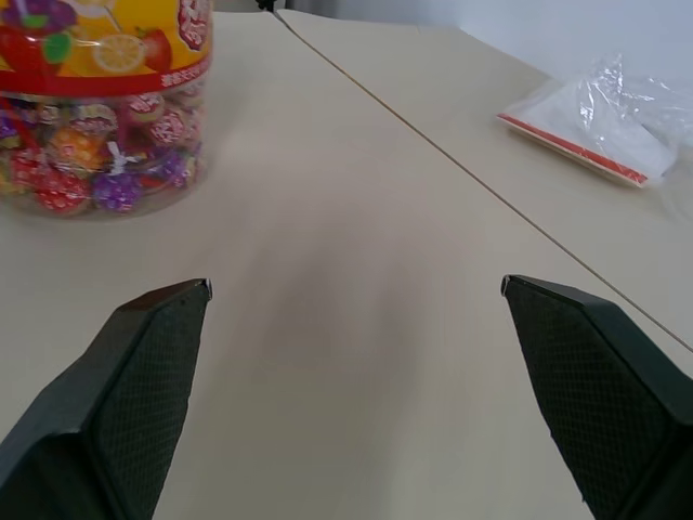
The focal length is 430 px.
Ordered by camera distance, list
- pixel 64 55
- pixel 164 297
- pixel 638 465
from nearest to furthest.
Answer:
pixel 638 465
pixel 164 297
pixel 64 55

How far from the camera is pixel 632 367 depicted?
0.06 metres

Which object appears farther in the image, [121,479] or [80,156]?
[80,156]

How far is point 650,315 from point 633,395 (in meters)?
0.22

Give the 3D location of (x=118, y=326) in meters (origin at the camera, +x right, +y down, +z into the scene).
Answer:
(-0.037, 0.011, 0.072)

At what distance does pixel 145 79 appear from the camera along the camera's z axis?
0.600ft

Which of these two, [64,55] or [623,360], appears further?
[64,55]

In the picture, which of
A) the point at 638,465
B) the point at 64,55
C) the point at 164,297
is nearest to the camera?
the point at 638,465

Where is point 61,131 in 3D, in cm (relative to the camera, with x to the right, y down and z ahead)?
(-12.2, -5.6, 18.4)

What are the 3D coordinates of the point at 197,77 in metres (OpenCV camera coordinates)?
(-0.068, -0.087, 0.202)

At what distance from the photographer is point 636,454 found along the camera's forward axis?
60 millimetres

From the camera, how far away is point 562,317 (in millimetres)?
78

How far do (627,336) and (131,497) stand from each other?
0.265 ft

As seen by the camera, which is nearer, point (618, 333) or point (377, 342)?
point (618, 333)

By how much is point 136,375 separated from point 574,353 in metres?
0.07

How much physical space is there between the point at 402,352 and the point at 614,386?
0.12m

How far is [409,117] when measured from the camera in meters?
0.38

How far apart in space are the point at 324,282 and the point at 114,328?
140 mm

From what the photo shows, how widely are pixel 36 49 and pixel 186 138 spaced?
70mm

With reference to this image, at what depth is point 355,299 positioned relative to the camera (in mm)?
202

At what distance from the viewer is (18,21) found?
6.05 inches

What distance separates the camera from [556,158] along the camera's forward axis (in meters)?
0.37

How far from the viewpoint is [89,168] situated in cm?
19.4
